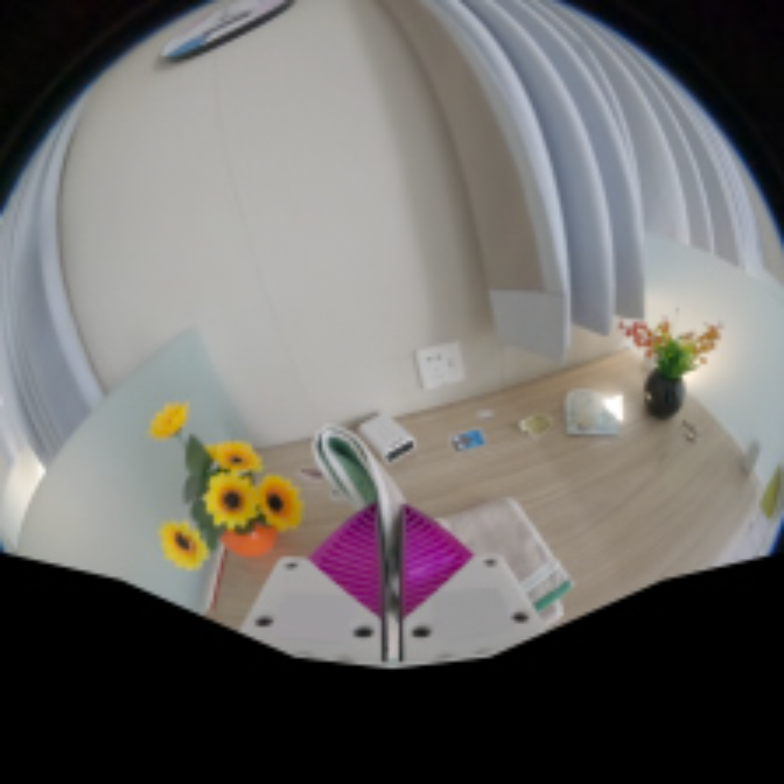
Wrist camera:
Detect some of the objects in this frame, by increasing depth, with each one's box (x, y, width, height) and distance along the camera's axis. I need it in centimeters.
1. sunflower in orange pot: [147, 402, 157, 168], 29.8 cm
2. beige folded cloth: [438, 497, 136, 126], 35.5 cm
3. small yellow packet: [518, 413, 35, 25], 52.6 cm
4. blue card: [452, 430, 34, 22], 54.2 cm
5. white box: [357, 413, 59, 53], 57.8 cm
6. white wall socket: [416, 343, 50, 45], 60.3 cm

